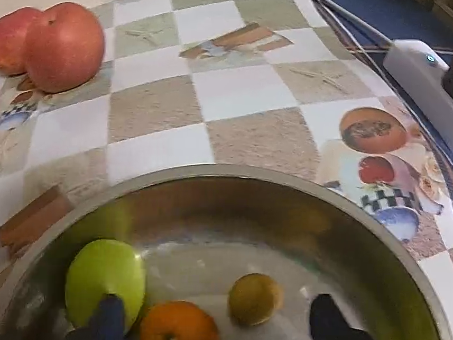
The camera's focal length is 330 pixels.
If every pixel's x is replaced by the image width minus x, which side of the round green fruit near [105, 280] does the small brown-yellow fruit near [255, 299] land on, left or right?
Left
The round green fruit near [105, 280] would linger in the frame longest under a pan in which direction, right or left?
Left
